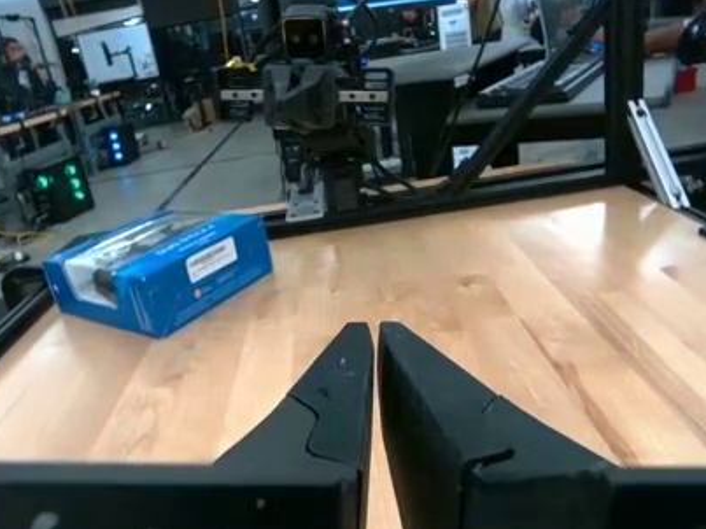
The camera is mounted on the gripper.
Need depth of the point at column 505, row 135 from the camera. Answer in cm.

74.0

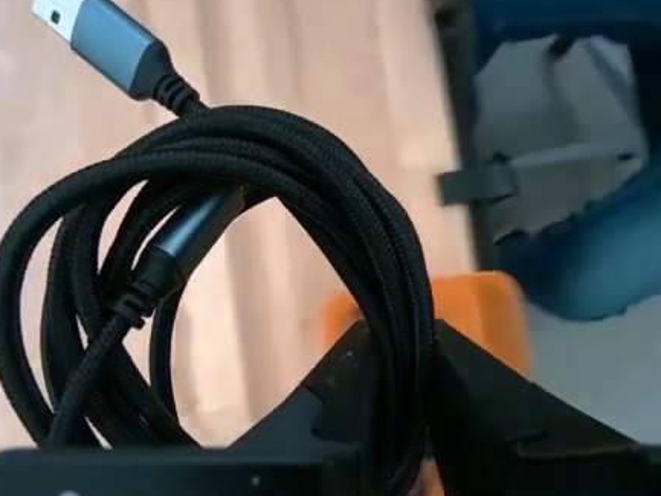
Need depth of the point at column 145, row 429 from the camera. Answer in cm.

9.6

